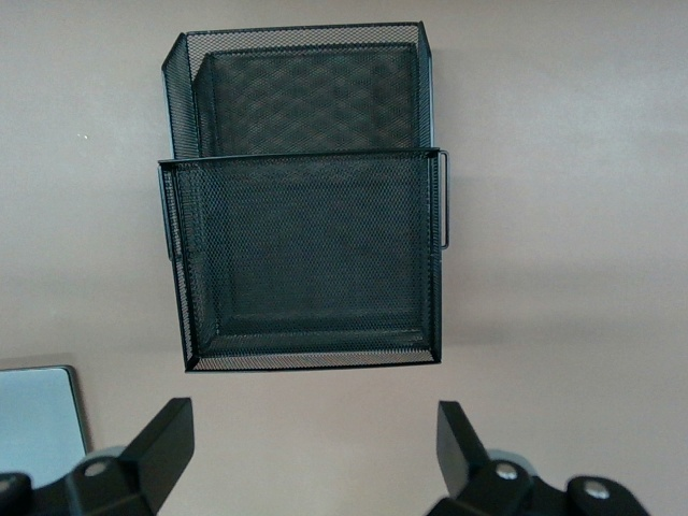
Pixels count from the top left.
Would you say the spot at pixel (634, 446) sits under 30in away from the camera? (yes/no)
yes

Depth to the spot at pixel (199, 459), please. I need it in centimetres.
58.6cm

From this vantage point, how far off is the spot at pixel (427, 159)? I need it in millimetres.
385mm

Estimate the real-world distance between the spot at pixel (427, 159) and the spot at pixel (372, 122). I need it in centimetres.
14.0cm

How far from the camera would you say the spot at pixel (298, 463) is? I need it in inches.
23.0in

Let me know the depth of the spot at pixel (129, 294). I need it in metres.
0.542m

